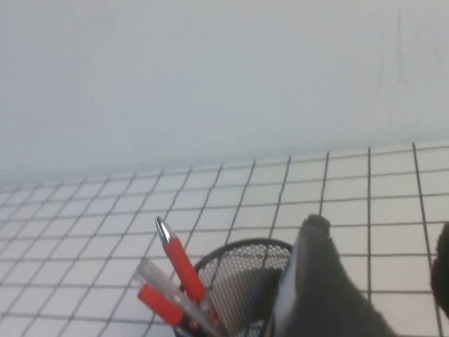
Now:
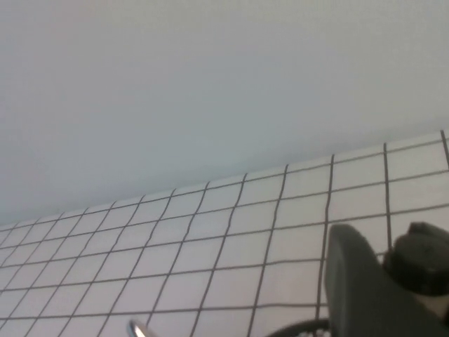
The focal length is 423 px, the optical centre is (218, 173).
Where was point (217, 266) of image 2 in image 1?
[196, 229]
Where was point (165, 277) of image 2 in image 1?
[154, 234]
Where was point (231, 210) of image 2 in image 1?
[208, 190]
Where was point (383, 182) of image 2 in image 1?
[322, 180]
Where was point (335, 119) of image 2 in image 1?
[294, 129]
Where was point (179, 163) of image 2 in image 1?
[170, 149]
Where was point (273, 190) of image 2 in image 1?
[242, 178]
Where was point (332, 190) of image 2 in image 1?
[286, 182]
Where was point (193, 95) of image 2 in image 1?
[189, 98]
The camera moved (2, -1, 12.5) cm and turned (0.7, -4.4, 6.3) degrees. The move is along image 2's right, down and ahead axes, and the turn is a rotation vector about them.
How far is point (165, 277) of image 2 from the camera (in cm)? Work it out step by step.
Same point in image 1: (154, 234)
Lens distortion: small
Without the rotation = (154, 234) rotated by (-0.7, 4.4, -6.3) degrees = (194, 244)
Disparity in y = 244 - 277 = -33 px
Pixels from centre = 244 - 173 = 71 px
Depth = (focal length * move down - pixels from centre * move ahead) / disparity = (423 * (-1) - 71 * 12.5) / (-33) = (-423 - 887.5) / (-33) = -1310.5 / (-33) = 39.7 cm
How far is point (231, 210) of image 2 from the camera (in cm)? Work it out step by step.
Same point in image 1: (208, 190)
Lens distortion: small
Without the rotation = (208, 190) rotated by (-0.7, 4.4, -6.3) degrees = (243, 194)
Disparity in y = 194 - 210 = -16 px
Pixels from centre = 194 - 173 = 21 px
Depth = (focal length * move down - pixels from centre * move ahead) / disparity = (423 * (-1) - 21 * 12.5) / (-16) = (-423 - 262.5) / (-16) = -685.5 / (-16) = 42.8 cm
